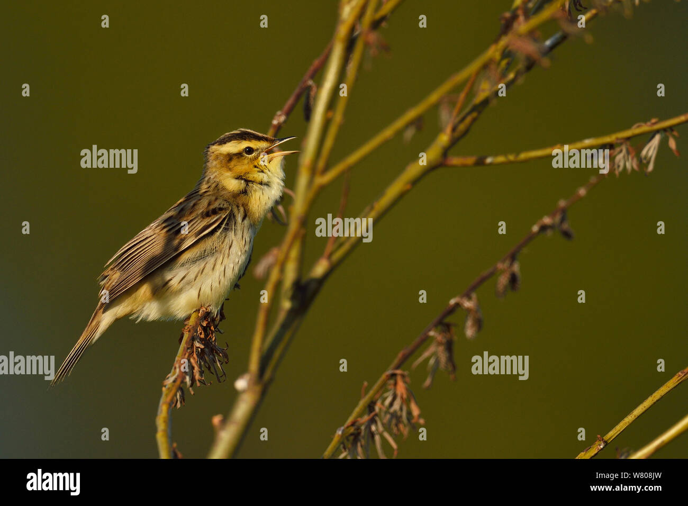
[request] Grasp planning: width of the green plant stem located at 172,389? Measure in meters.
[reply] Roughly 0.005 meters.
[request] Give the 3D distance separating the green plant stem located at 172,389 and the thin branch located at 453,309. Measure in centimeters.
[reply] Roughly 11.4 centimeters.
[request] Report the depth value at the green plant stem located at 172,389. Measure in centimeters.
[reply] Roughly 39.4 centimeters.
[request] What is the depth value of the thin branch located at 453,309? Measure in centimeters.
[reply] Roughly 37.0 centimeters.
